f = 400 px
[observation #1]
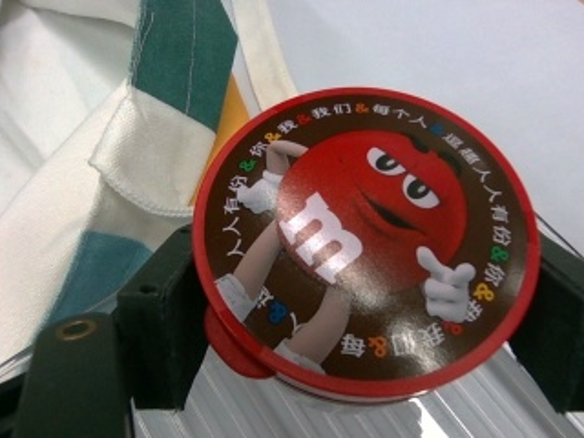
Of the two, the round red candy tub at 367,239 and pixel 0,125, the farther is pixel 0,125.
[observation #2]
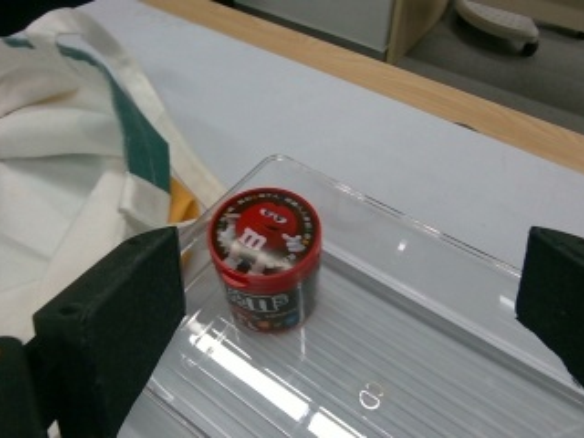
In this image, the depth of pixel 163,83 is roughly 17.9 inches.
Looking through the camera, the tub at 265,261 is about 8.3 inches away.
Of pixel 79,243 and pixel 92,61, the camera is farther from pixel 92,61.
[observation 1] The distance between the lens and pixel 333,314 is 2.8 inches.
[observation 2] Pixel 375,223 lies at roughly 12.7 inches from the camera.
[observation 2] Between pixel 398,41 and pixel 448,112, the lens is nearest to pixel 448,112.
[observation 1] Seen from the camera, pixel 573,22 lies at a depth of 9.7 inches.
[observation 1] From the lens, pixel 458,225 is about 3.1 inches away.
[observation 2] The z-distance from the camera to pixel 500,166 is 14.2 inches.
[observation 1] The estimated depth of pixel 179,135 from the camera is 5.7 inches.
